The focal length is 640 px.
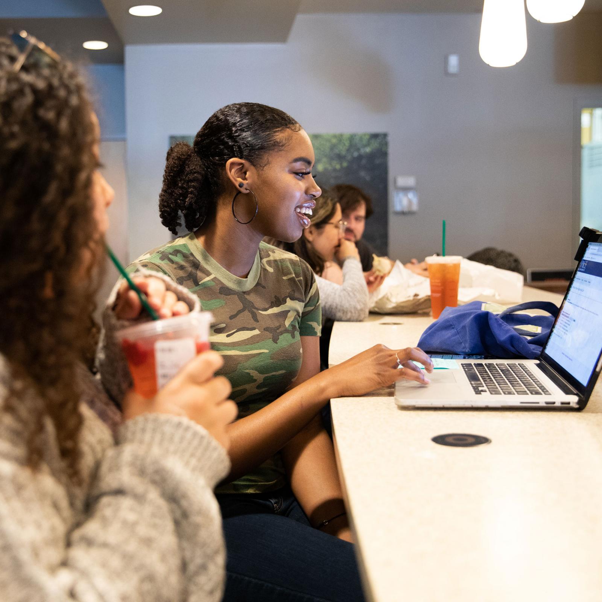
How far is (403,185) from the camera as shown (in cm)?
496

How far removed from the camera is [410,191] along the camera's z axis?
16.3ft

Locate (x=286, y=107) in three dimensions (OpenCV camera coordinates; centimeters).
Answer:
(-11, -147, 489)

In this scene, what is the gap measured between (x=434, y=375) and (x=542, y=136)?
4.34 meters

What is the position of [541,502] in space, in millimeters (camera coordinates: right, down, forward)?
(262, 220, 703)

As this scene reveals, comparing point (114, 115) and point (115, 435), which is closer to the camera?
point (115, 435)

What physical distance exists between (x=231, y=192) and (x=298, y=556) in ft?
2.81

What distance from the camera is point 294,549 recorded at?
100 centimetres

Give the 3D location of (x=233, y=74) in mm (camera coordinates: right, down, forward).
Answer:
(-512, -1708, 4855)

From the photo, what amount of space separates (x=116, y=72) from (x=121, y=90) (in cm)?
17

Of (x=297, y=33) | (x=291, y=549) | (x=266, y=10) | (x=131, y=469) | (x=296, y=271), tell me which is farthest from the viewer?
(x=297, y=33)

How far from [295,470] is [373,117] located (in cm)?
402

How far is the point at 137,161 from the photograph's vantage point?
16.1 feet

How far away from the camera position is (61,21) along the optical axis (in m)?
4.29

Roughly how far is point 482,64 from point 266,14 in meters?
1.78

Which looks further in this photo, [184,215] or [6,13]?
[6,13]

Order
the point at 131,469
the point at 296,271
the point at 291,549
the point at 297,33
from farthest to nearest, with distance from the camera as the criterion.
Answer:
1. the point at 297,33
2. the point at 296,271
3. the point at 291,549
4. the point at 131,469

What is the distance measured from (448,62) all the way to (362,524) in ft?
15.8

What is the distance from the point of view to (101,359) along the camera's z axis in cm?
86

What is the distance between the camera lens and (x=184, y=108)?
16.0ft

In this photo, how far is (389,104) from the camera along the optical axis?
493 centimetres

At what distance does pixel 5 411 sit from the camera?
0.54 meters

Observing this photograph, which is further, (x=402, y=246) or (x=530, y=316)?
(x=402, y=246)
